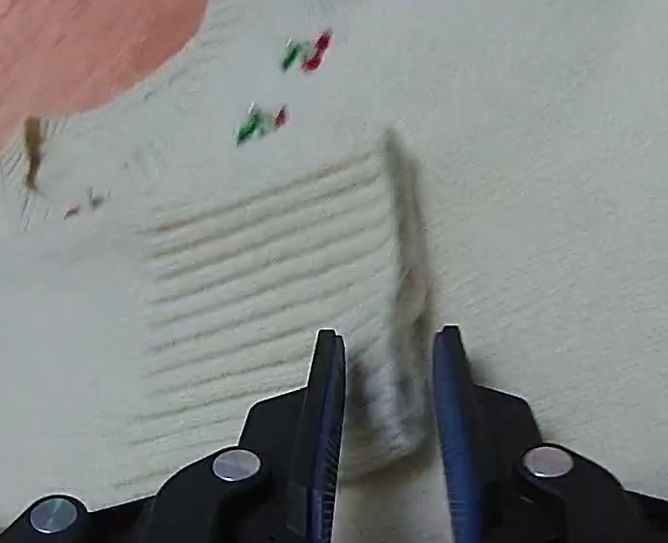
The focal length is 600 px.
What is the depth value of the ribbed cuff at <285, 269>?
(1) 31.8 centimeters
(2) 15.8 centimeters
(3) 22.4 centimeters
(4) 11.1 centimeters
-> 2
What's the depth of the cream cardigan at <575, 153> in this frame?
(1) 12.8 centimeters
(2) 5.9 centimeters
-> 1
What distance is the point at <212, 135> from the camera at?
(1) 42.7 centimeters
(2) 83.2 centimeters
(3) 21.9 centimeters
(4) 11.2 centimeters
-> 3
